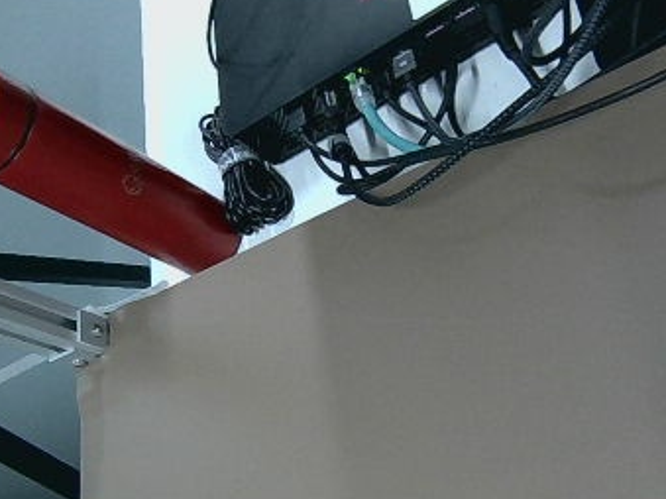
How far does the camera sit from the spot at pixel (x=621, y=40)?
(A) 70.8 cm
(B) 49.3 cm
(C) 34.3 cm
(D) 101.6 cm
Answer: (B)
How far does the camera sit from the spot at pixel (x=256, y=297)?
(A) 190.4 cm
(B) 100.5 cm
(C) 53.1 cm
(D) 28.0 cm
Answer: (C)
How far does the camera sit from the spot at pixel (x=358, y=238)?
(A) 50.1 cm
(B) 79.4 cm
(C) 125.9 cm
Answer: (A)
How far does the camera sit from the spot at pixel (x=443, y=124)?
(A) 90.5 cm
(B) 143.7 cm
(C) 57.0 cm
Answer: (C)
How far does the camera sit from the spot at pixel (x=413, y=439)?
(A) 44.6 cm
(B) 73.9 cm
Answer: (A)
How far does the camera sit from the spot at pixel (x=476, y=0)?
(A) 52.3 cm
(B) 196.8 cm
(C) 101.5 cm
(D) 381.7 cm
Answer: (A)
